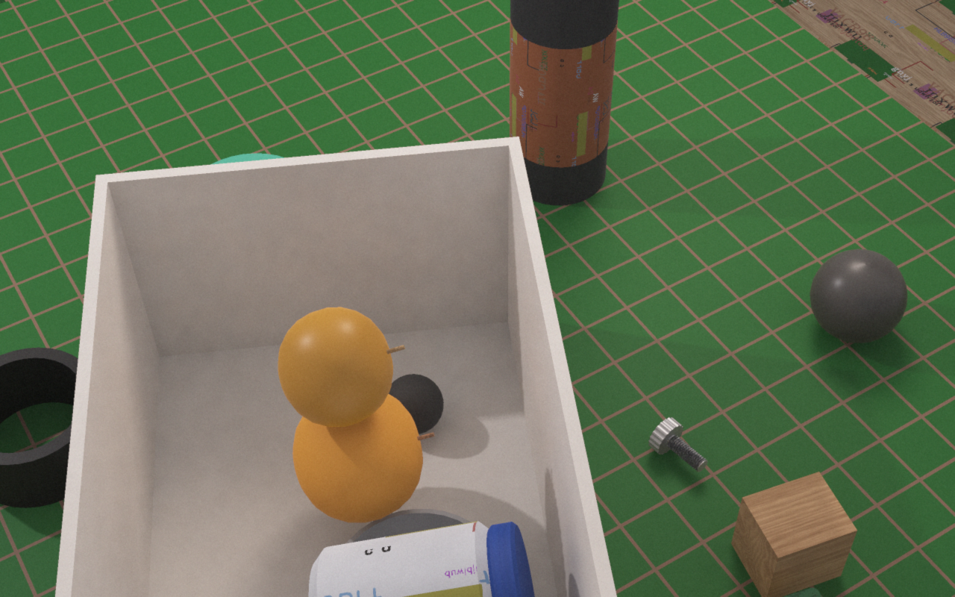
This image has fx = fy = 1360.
is the block at 792,536 further away than 17 inches from cam
Answer: yes
is the bolt at 672,442 further away than 50 inches from cam
Answer: no
is the point at 395,91 further away than 60 inches from cam
Answer: no
